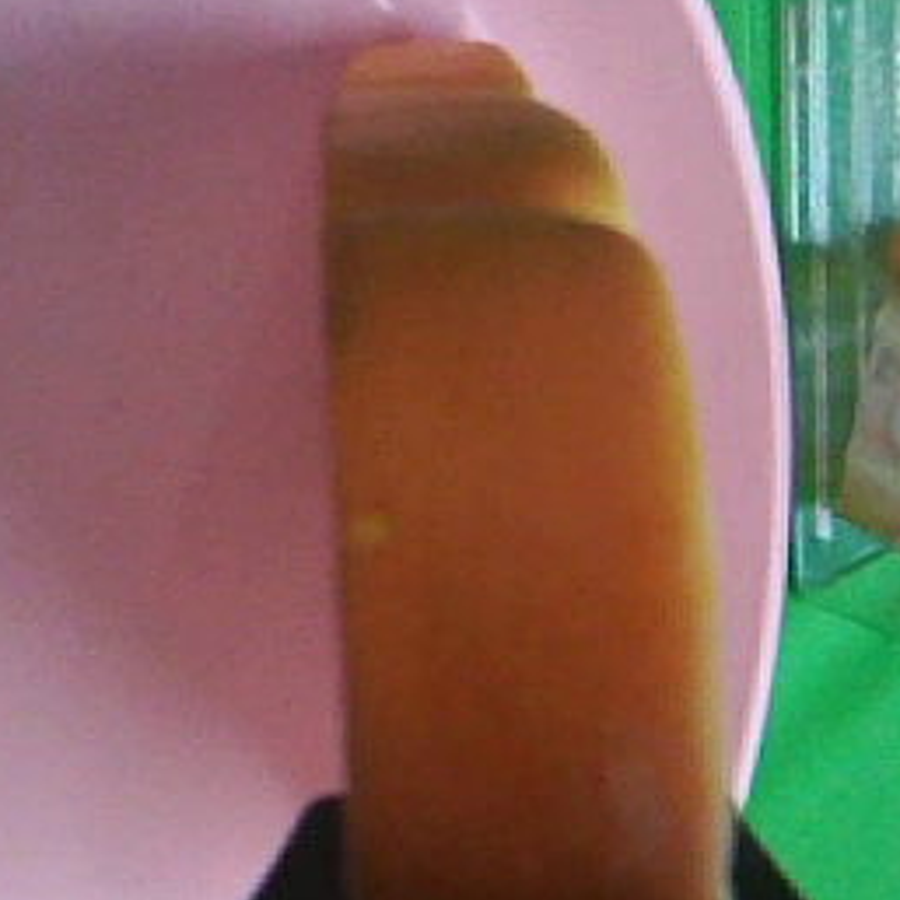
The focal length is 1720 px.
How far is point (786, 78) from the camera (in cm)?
26.4
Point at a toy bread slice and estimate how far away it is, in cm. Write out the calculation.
Location: (541, 831)
Opposite edges: (352, 795), (719, 784)
Apparent size = √((719 - 352)² + (795 - 784)²) = 367 px
Actual size ≈ 1.8 cm
Distance = focal length × actual size / apparent size = 1720 × 1.8 / 367 = 8.4 cm
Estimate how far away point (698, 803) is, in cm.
8.3
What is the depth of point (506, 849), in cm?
8.1
